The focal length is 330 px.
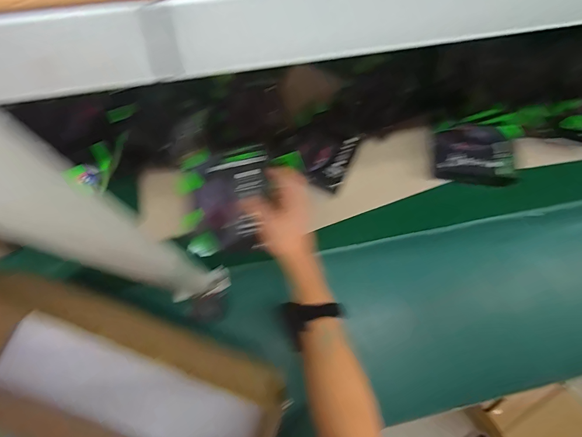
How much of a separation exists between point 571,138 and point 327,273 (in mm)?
623

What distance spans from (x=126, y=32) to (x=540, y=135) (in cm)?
89.6

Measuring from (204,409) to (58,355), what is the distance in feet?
0.977

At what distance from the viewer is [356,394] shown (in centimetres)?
36.7

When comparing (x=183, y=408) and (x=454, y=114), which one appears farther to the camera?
(x=454, y=114)

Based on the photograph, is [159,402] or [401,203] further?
[401,203]

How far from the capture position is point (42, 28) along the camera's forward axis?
0.421 feet

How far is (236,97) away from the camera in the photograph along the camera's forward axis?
72.7 cm

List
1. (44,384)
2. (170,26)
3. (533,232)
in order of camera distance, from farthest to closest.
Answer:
1. (533,232)
2. (44,384)
3. (170,26)

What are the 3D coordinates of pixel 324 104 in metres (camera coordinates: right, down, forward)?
(0.077, -0.260, 0.751)

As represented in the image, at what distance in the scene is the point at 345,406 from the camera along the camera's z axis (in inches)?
14.26

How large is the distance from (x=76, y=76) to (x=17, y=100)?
0.110 ft

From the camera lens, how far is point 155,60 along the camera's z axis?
0.153 metres

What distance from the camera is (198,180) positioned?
56.2 centimetres

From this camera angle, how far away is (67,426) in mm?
607

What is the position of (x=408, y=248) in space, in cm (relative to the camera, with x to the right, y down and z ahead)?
(25.6, 6.4, 71.8)

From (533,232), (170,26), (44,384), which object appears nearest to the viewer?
(170,26)

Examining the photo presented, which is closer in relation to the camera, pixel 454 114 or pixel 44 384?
pixel 44 384

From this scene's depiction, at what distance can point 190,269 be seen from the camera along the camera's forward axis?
674mm

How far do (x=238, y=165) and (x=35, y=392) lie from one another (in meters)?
0.566

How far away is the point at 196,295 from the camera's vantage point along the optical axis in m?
0.657

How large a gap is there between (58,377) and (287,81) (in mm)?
761

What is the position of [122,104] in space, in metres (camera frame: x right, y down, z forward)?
(-0.244, -0.165, 0.476)
